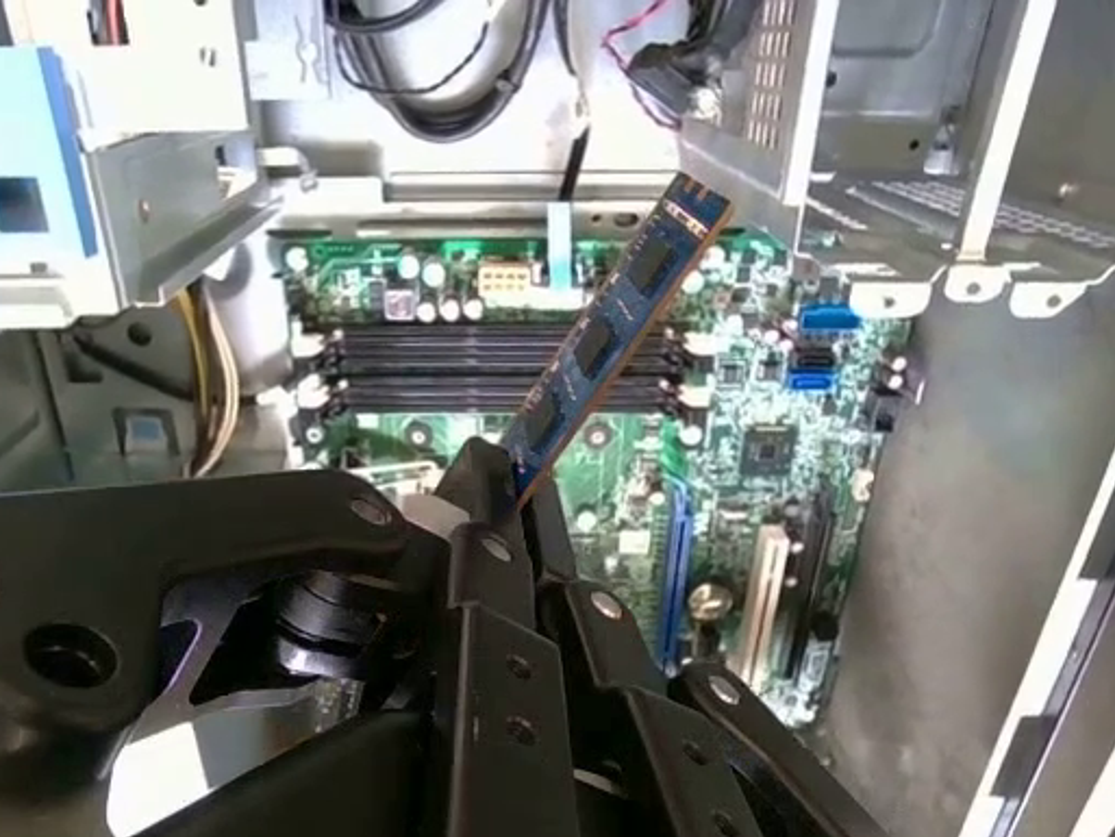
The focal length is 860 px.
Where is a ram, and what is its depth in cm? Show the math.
Position in the image: (627, 318)
Endpoints: (516, 466), (707, 188)
Size in the image = √((707 − 516)² + (466 − 188)²) = 337 px
True size ≈ 5.5 cm
Distance from the camera = focal length × true size ÷ size in the image = 860 × 5.5 ÷ 337 = 14.0 cm
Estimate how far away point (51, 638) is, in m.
0.071
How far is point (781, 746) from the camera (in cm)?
11.0
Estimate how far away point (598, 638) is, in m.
0.117
